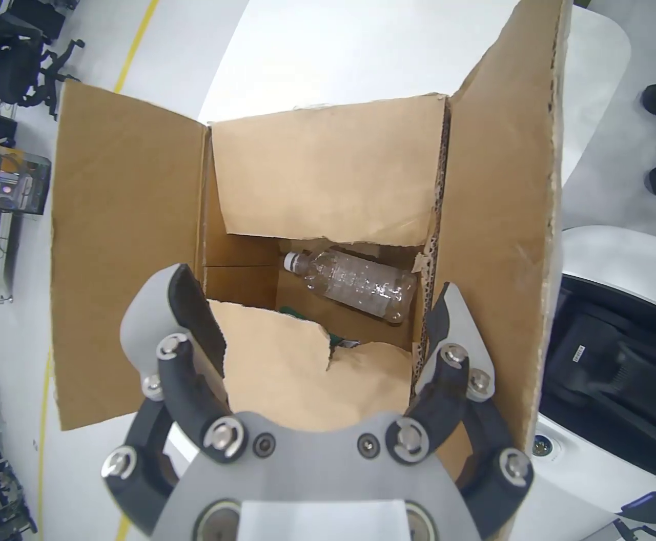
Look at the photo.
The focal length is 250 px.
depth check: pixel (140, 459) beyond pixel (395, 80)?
No
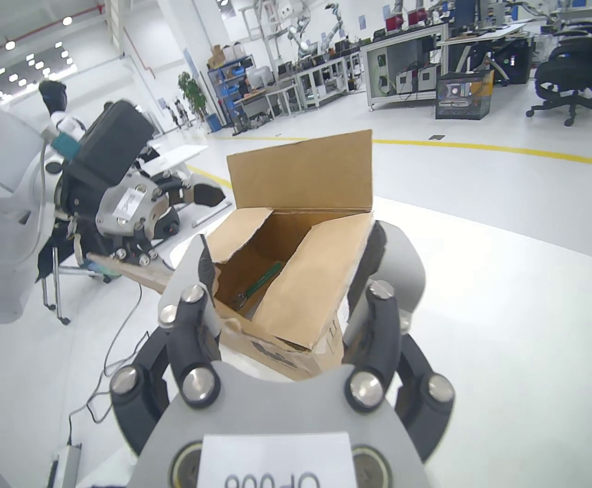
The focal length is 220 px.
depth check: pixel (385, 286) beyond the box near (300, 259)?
No
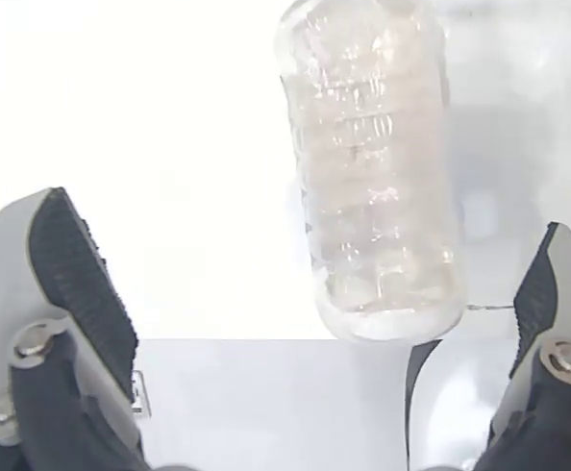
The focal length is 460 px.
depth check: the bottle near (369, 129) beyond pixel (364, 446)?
No
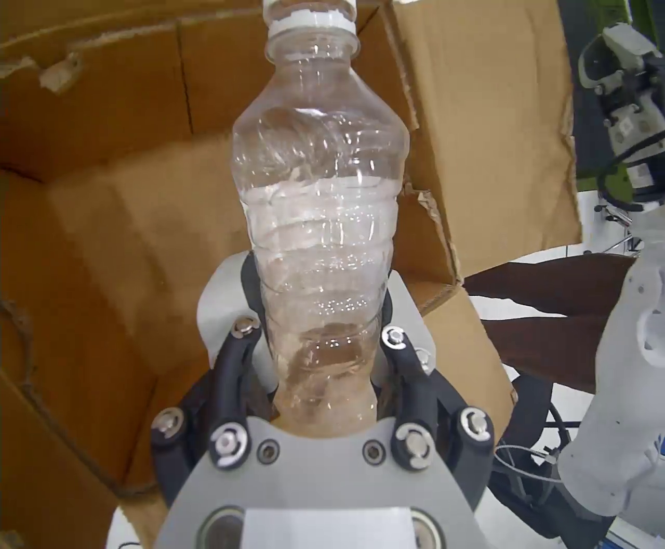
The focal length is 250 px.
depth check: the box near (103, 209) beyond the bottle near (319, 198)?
Yes
